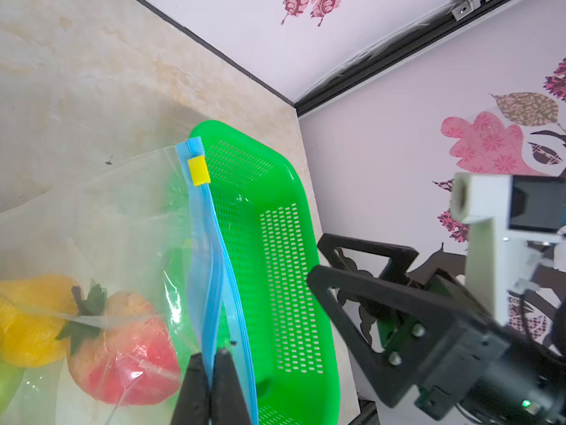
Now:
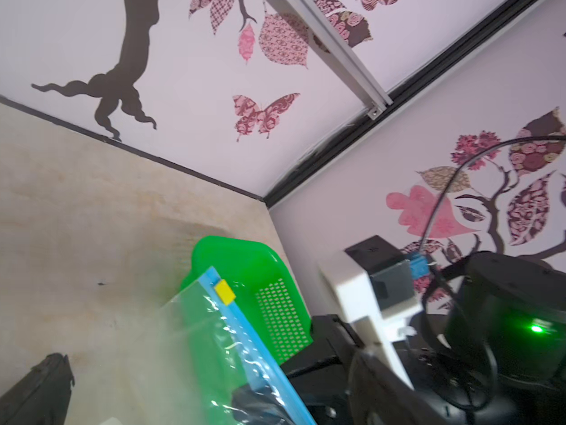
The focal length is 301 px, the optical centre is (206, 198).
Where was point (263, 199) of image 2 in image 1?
[294, 104]
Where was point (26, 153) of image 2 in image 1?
out of view
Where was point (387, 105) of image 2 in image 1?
[483, 2]
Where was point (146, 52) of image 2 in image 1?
out of view
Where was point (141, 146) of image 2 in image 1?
[164, 7]
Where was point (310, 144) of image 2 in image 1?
[367, 44]
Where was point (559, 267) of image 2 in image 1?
out of view
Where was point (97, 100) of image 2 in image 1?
out of view
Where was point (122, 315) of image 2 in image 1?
[131, 202]
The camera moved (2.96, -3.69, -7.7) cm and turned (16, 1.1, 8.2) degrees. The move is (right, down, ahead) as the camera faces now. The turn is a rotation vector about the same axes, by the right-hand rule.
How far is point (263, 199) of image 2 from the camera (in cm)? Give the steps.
Same point in image 1: (294, 104)
Lens distortion: small, but non-square pixels can throw off triangulation
Depth ≈ 102.4 cm
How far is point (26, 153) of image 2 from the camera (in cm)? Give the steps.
Same point in image 1: out of view, so can't triangulate
Depth ≈ 48.3 cm
